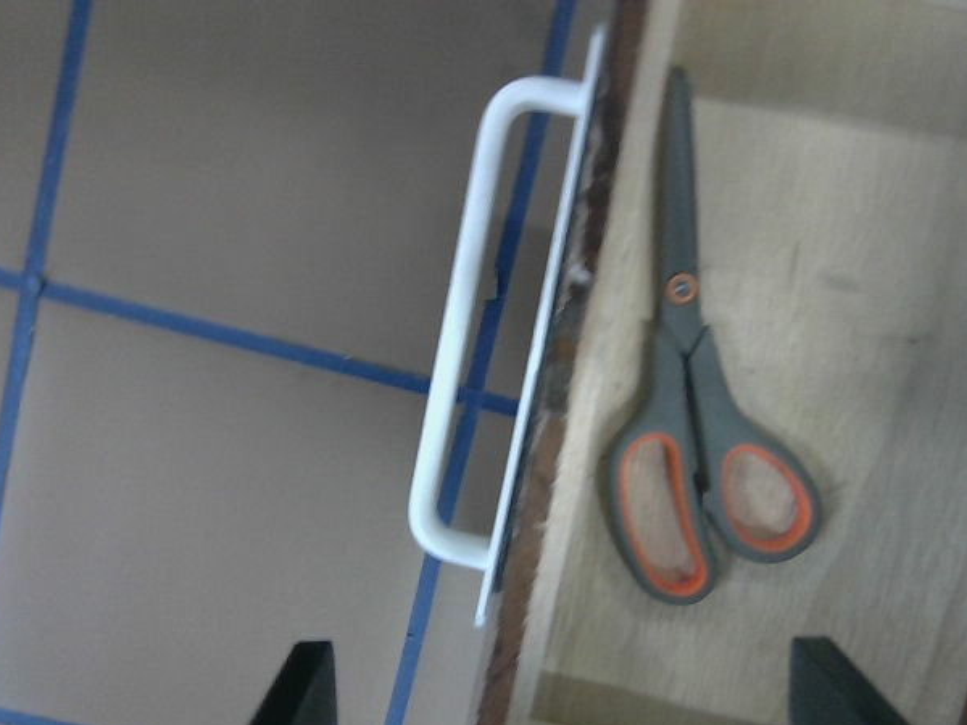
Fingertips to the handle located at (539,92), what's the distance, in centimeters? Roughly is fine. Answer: Distance is 18 cm.
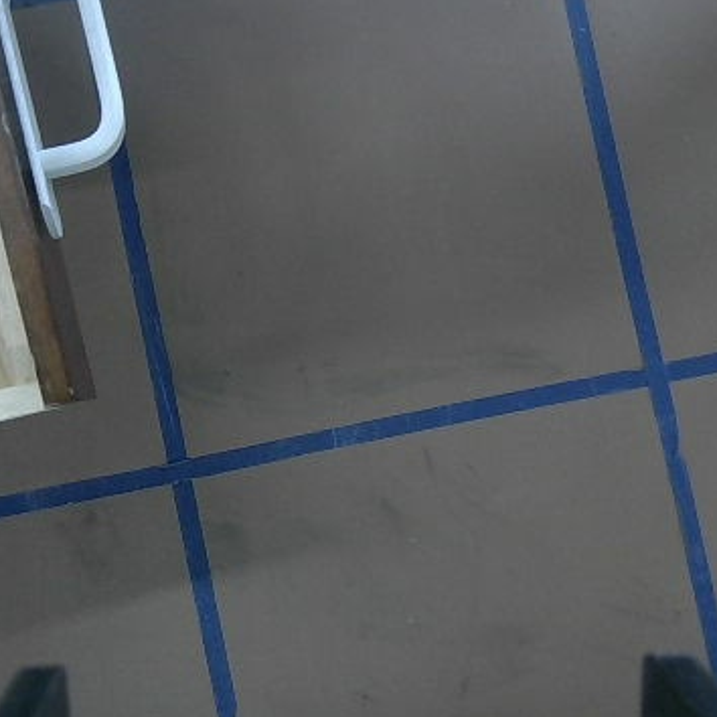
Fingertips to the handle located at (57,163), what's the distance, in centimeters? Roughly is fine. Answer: Distance is 21 cm.
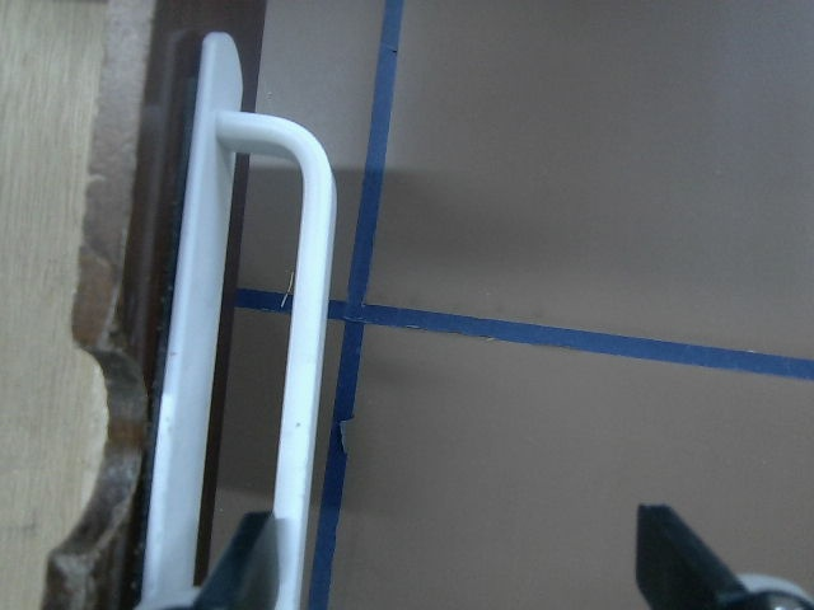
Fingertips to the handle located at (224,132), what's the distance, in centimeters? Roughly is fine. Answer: Distance is 12 cm.
